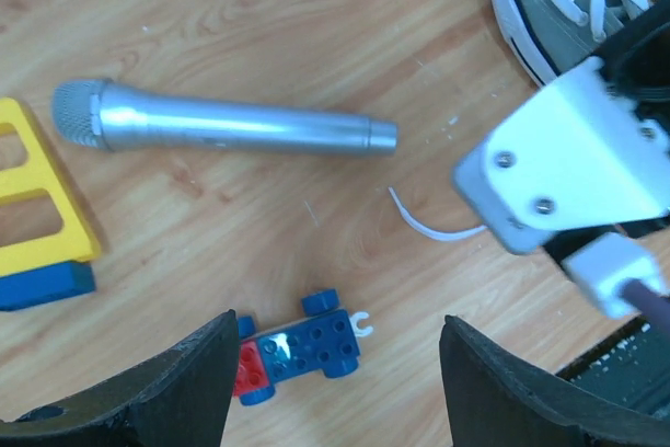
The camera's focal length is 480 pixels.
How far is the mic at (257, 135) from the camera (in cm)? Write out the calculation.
Actual size ≈ 22.9 cm
Endpoints: (52, 106), (389, 154)
Size in pixels = √((389 - 52)² + (154 - 106)²) = 340 px
Distance = focal length · actual size / size in pixels = 480 · 22.9 / 340 = 32.3 cm
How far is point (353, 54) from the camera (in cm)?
36.2
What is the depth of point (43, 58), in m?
0.347
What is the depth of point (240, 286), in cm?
35.8
